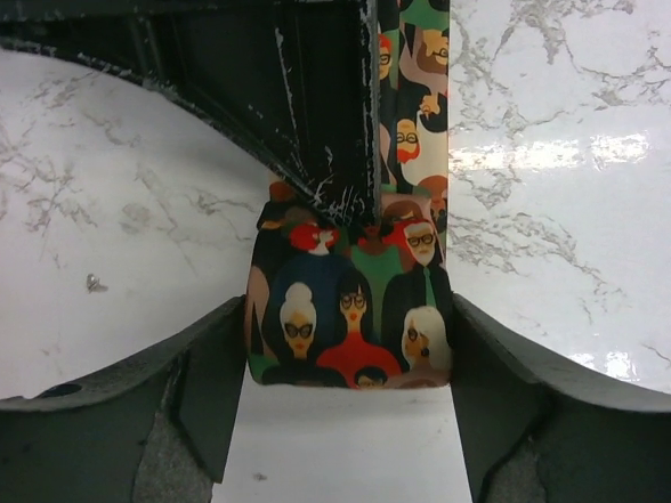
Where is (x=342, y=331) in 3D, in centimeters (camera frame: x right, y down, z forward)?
(0.2, 2.2, 12.3)

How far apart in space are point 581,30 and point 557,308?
0.11 metres

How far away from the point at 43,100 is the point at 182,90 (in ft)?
0.33

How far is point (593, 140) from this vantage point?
6.56 inches

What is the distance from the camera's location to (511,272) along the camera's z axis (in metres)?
0.17

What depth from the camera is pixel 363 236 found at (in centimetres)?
13.6

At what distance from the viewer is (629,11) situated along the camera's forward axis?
0.17m

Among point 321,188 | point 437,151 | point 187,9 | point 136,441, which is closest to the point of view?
point 136,441

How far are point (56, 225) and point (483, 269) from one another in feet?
0.57

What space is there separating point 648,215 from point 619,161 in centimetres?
2.3

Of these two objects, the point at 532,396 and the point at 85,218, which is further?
the point at 85,218

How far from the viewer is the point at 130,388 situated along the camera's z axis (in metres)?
0.08

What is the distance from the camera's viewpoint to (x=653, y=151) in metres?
0.17

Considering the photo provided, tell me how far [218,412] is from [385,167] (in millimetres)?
101

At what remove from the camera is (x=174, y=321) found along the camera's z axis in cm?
18.3

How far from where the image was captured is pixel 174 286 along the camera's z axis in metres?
0.18

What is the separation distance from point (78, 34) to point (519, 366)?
0.436 ft

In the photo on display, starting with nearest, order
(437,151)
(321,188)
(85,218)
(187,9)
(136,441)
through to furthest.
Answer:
(136,441)
(187,9)
(321,188)
(437,151)
(85,218)

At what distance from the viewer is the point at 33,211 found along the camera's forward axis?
188mm

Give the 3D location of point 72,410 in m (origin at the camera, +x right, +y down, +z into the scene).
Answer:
(-0.035, 0.021, 0.061)

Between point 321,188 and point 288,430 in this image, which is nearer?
point 321,188

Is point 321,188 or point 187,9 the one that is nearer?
point 187,9

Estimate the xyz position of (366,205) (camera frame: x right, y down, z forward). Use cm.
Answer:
(1.0, -1.4, 14.1)
